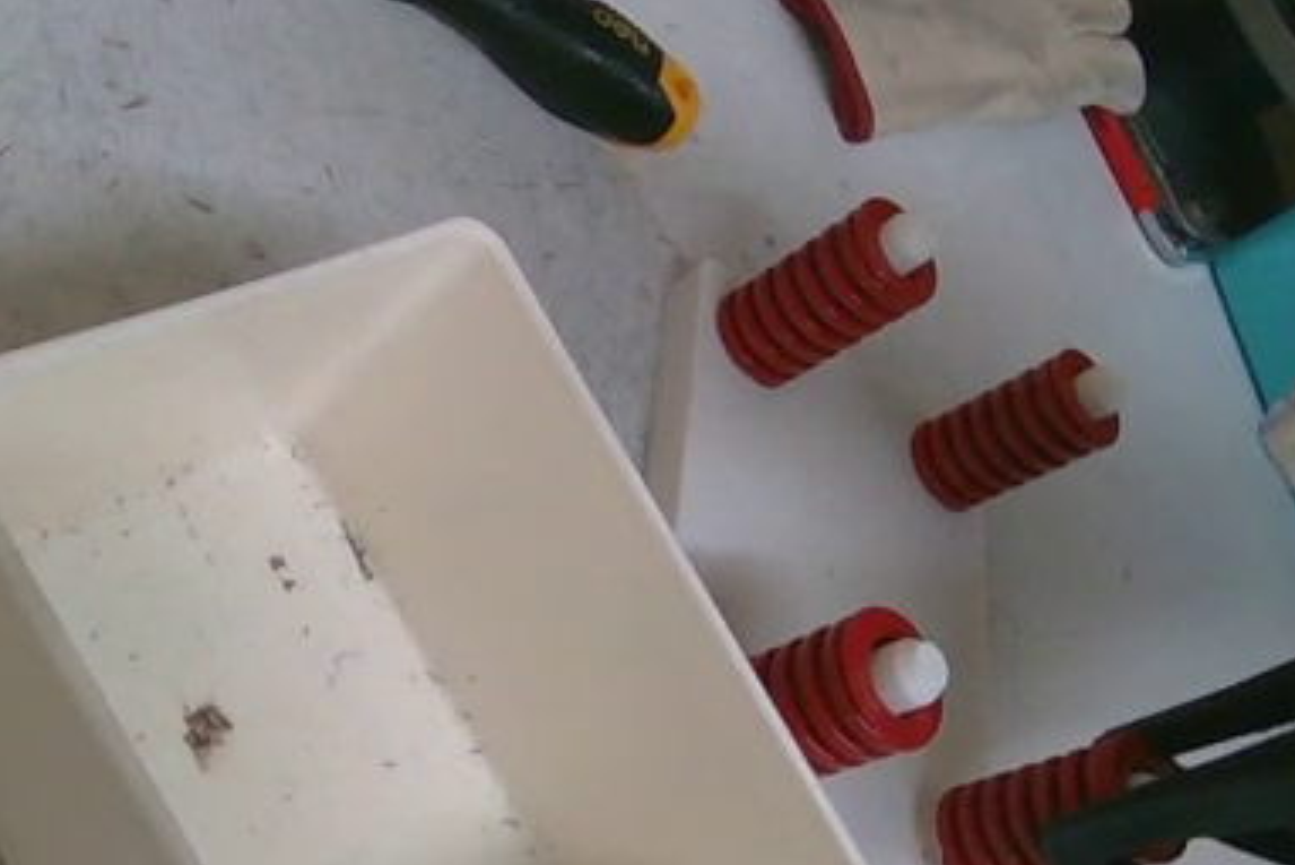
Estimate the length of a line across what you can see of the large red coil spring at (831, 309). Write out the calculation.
Actual size ≈ 2.9 cm
Opposite edges: (796, 250), (851, 344)
Size in the image = sqrt((851 - 796)^2 + (344 - 250)^2) = 109 px
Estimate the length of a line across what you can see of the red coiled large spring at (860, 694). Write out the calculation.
Actual size ≈ 3.0 cm
Opposite edges: (832, 627), (886, 755)
Size in the image = sqrt((886 - 832)^2 + (755 - 627)^2) = 139 px
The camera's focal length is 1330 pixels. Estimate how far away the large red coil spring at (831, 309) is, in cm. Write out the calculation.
Distance = focal length * actual size / size in the image = 1330 * 2.9 / 109 = 35.4 cm
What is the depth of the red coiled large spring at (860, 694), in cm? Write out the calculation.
Distance = focal length * actual size / size in the image = 1330 * 3.0 / 139 = 28.7 cm
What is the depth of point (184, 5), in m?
0.305
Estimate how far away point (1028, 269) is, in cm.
52.5
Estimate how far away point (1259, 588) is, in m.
0.554
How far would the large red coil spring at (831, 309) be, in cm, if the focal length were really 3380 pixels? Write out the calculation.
Distance = focal length * actual size / size in the image = 3380 * 2.9 / 109 = 89.9 cm
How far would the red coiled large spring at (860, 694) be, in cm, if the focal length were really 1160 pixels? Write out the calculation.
Distance = focal length * actual size / size in the image = 1160 * 3.0 / 139 = 25.0 cm
